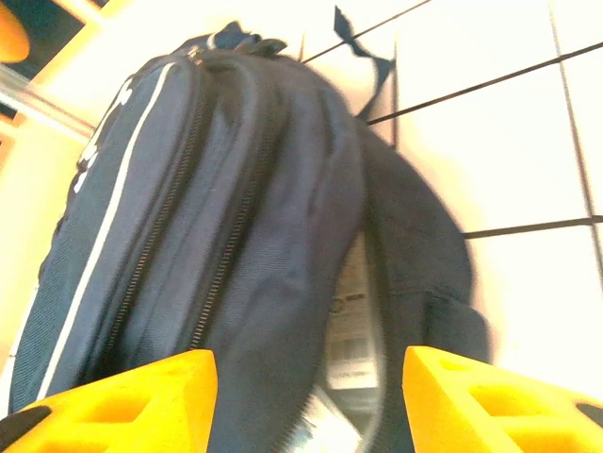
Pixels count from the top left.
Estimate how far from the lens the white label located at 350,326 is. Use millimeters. 180 millimeters
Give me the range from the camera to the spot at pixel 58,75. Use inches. 24.2 inches
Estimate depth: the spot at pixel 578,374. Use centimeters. 15.6 centimeters
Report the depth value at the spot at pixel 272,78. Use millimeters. 177 millimeters
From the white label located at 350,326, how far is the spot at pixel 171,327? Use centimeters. 8.3 centimeters
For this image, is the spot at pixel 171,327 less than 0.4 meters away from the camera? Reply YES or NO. YES
